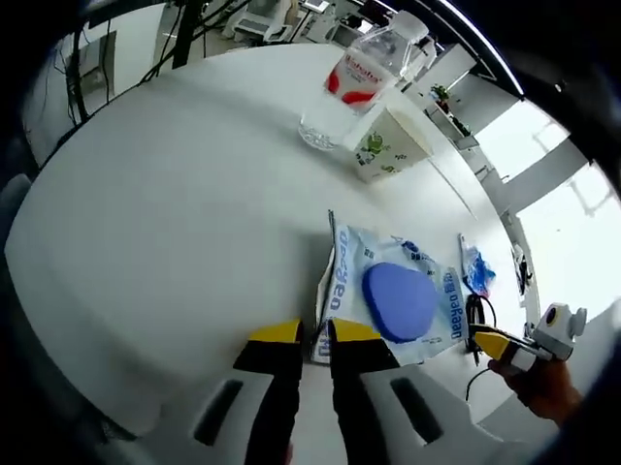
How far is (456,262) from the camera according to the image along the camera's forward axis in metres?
0.29

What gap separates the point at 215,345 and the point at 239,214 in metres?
0.09

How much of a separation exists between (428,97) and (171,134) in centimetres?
342.1

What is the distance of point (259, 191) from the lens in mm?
157

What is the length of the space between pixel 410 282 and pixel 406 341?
57 mm

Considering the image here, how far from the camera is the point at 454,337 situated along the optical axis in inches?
6.81

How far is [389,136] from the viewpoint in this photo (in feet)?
0.57

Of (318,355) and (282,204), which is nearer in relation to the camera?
(318,355)

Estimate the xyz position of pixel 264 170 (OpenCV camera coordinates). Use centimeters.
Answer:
(-4.5, -5.3, 16.9)

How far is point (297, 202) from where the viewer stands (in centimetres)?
17.1

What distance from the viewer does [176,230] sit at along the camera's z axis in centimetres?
11.3

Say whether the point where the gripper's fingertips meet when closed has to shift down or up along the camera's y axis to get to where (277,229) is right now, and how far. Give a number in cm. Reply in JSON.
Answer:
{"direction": "up", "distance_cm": 5.2}

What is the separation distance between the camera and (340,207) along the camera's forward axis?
194mm

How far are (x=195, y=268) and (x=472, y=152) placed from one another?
3.92 m

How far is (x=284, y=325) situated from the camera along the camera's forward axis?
99 millimetres

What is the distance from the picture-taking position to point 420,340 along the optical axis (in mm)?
163

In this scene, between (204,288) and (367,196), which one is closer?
(204,288)

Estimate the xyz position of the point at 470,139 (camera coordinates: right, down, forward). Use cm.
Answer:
(240.6, -144.7, 228.8)

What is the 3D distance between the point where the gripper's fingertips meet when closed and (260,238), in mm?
61

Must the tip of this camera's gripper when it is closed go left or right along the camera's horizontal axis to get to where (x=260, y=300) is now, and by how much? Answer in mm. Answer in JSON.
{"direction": "left", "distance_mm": 34}

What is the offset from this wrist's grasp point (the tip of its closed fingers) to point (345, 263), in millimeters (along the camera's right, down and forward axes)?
(25, -26, 30)

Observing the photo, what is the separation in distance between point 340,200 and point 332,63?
0.52 meters

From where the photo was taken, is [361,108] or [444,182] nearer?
[361,108]

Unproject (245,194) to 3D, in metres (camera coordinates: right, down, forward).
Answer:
(-0.055, -0.029, 0.150)

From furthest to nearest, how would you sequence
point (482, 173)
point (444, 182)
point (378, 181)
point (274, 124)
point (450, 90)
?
point (450, 90) → point (482, 173) → point (444, 182) → point (378, 181) → point (274, 124)

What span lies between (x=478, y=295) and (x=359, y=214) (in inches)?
11.91

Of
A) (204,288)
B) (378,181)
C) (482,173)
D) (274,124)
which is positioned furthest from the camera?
(482,173)
